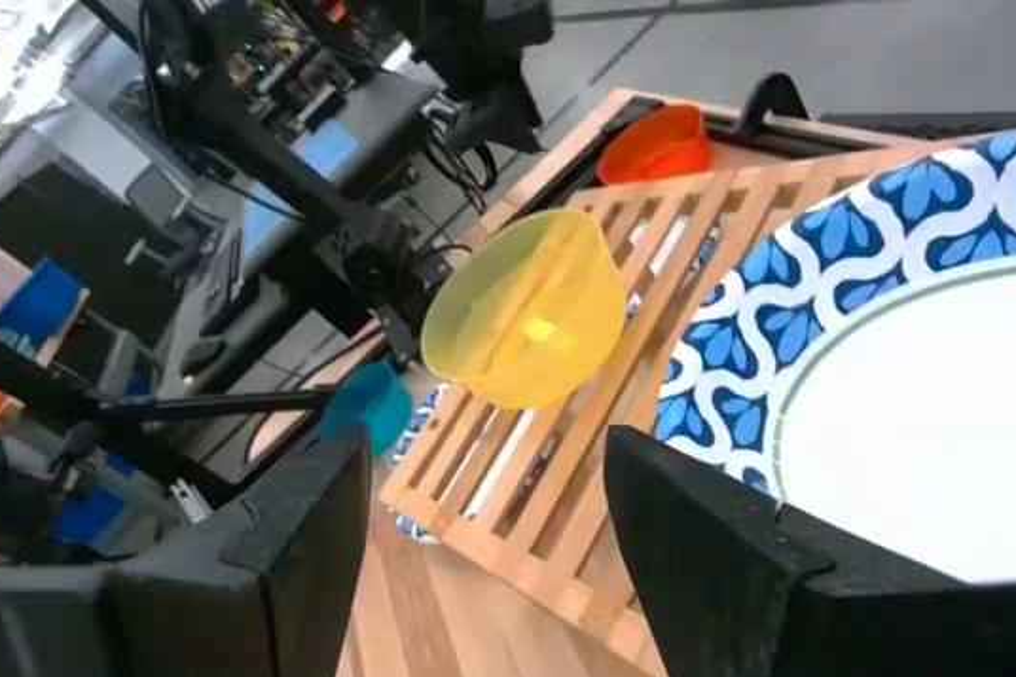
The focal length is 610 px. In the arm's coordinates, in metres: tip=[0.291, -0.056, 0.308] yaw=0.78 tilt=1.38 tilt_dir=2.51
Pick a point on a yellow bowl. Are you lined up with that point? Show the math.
Yellow bowl: at (531, 311)
Spot straight below the gripper: below the picture
Error right in the picture ≈ -0.039 m
Error up in the picture ≈ 0.234 m
Picture right, in the arm's axes = (cos(yaw), sin(yaw)) = (cos(0.78), sin(0.78)) = (0.711, 0.703)
Picture up, in the arm's axes = (-sin(yaw), cos(yaw)) = (-0.703, 0.711)
Move = error right × picture right + error up × picture up = -0.039 × (0.711, 0.703) + 0.234 × (-0.703, 0.711) = (-0.192, 0.139) m
New position = tip + move = (0.291, -0.056) + (-0.192, 0.139) = (0.099, 0.083) m
Distance to move = √((-0.192)² + 0.139²) = 0.237 m
Lined up (within 0.02 m)? 0.237 ≥ 0.02, so no
